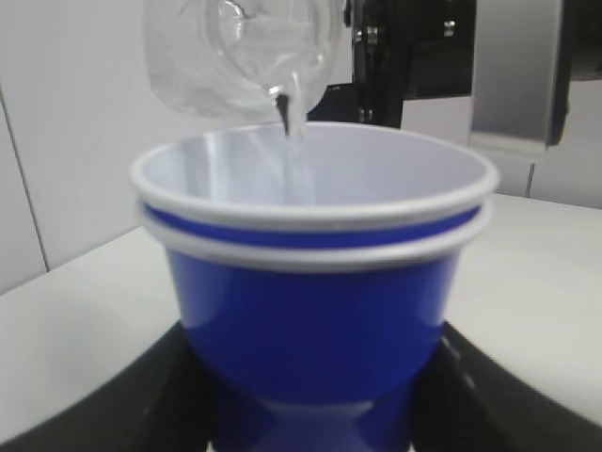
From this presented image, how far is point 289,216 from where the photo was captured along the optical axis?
0.202 ft

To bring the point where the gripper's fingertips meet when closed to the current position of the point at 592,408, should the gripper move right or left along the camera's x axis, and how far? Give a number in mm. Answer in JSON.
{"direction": "right", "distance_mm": 173}

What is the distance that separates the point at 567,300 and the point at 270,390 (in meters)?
0.38

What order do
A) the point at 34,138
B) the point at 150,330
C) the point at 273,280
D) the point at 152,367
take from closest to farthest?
the point at 273,280, the point at 152,367, the point at 150,330, the point at 34,138

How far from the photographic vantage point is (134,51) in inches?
18.37

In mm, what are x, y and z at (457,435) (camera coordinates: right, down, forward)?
(26, 37, 78)

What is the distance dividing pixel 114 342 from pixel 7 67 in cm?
22.8

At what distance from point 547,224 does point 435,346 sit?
1.615 ft

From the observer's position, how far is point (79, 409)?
72 millimetres

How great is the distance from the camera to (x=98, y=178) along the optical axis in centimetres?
45.8

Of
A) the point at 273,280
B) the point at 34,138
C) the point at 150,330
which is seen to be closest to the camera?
the point at 273,280

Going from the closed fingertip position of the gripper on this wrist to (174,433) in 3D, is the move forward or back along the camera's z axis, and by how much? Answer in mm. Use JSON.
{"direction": "back", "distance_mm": 40}

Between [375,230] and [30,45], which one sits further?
[30,45]

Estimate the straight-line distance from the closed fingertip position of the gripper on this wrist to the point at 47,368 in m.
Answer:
0.27

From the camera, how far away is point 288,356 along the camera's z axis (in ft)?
0.23

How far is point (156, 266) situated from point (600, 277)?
40.2 cm

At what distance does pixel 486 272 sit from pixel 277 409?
1.276 ft

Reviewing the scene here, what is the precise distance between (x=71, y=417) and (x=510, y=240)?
482mm

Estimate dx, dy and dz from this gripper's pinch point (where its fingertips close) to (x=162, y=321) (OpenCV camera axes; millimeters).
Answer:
(-109, 54, 237)

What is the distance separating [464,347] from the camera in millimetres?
91

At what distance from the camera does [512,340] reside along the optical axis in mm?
337

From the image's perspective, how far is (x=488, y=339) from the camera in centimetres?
33.8

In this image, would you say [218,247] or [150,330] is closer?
[218,247]

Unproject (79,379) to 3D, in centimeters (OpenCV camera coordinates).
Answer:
(-14.4, 11.0, 30.4)

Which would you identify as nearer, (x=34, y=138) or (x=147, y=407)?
(x=147, y=407)

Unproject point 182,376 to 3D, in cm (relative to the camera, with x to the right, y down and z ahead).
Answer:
(-2.2, 3.0, 8.5)

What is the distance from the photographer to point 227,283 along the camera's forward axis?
0.220 feet
